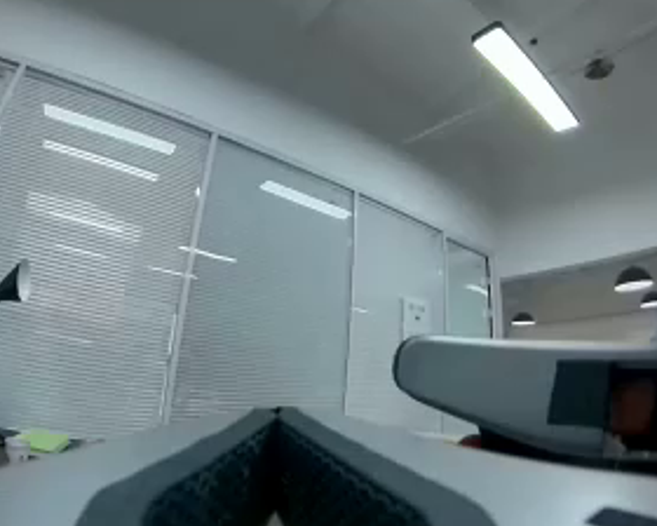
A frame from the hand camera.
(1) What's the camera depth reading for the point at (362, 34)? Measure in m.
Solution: 2.38
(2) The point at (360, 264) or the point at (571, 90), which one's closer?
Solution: point at (360, 264)
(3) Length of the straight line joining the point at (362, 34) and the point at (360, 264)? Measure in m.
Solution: 1.73
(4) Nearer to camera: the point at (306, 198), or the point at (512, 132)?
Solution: point at (306, 198)
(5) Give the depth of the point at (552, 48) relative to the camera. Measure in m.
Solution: 2.48
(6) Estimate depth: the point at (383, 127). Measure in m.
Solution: 2.82
